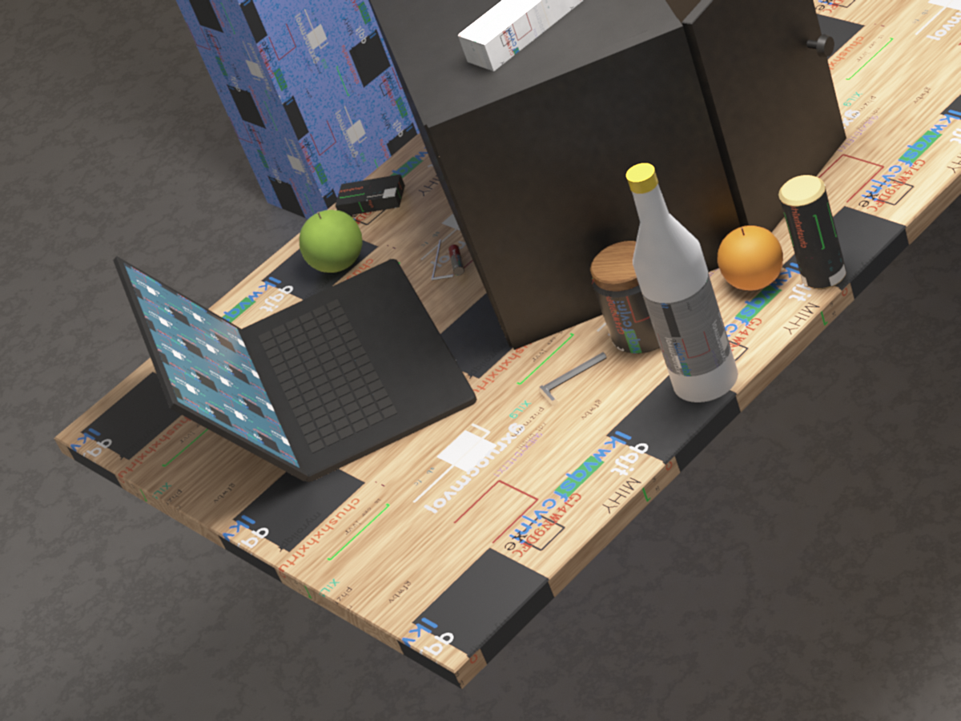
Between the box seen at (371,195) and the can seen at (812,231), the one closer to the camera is the can.
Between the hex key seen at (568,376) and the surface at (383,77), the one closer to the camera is the hex key seen at (568,376).
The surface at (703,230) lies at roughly 2.66 m from the camera.
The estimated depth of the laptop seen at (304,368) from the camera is 2.77 m.
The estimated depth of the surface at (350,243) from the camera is 2.88 m.
